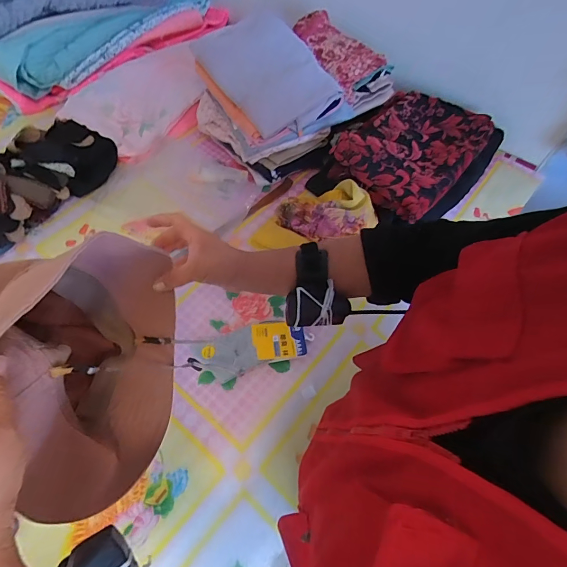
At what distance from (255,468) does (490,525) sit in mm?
460

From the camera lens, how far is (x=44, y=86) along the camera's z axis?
1019mm

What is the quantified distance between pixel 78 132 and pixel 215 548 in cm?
94.0

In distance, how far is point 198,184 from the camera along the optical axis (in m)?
0.893

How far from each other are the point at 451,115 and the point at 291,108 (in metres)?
0.390

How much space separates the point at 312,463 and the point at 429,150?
2.460 feet

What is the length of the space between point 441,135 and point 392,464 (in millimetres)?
848

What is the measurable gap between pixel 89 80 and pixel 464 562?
1.336 m

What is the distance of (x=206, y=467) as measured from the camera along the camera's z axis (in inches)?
23.78

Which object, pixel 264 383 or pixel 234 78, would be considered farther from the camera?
pixel 234 78

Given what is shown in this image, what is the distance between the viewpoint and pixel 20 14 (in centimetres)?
92.8

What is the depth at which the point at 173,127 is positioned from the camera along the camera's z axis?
3.410ft

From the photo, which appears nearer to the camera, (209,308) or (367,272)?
(367,272)

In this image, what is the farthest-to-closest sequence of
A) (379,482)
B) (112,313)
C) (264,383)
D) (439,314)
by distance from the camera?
(264,383), (112,313), (439,314), (379,482)

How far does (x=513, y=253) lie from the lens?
0.906 feet

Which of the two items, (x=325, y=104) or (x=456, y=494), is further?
(x=325, y=104)

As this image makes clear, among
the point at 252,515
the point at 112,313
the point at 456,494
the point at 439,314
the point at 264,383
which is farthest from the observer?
the point at 264,383

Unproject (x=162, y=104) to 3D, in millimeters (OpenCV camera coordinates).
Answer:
(-335, -498, 1042)

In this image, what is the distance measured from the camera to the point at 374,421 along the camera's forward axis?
1.017 feet

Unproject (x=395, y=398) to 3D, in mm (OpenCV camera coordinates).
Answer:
(91, 94, 304)

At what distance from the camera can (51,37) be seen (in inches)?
38.55

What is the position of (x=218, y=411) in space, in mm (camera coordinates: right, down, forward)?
(-112, 220, 647)

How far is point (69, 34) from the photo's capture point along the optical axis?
3.310 ft
